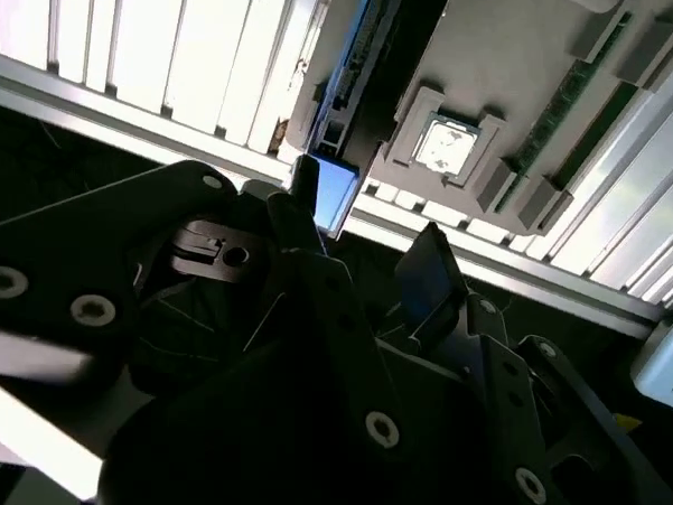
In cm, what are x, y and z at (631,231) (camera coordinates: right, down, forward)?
(23.2, -1.7, 35.0)

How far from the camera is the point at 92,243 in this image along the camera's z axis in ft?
0.241

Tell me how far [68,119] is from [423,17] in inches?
11.07

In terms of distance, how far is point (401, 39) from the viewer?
140 millimetres

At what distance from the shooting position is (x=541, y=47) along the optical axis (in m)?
0.275

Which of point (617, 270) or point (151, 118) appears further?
point (617, 270)

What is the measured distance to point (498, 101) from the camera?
293mm

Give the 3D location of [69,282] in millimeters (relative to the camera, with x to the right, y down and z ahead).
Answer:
(-40, 5, 65)

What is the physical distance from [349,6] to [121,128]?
0.182m

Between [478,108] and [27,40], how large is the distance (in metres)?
0.304

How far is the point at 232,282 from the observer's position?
4.16 inches

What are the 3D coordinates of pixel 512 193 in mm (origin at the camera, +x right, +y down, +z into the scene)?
(119, -40, 300)

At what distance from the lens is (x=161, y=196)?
9.2 cm

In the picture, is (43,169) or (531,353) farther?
(43,169)

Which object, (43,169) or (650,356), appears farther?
(43,169)

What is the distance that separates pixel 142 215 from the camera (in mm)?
85

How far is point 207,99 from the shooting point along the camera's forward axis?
0.304 metres

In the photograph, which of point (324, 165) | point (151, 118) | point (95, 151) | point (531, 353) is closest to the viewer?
point (531, 353)

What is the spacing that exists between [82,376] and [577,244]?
0.376 metres

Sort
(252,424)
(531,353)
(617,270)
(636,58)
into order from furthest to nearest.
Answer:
(617,270)
(636,58)
(531,353)
(252,424)

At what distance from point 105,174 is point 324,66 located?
44.31 inches

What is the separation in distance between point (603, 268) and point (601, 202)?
0.209 feet

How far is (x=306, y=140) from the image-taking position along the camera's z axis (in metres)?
0.310
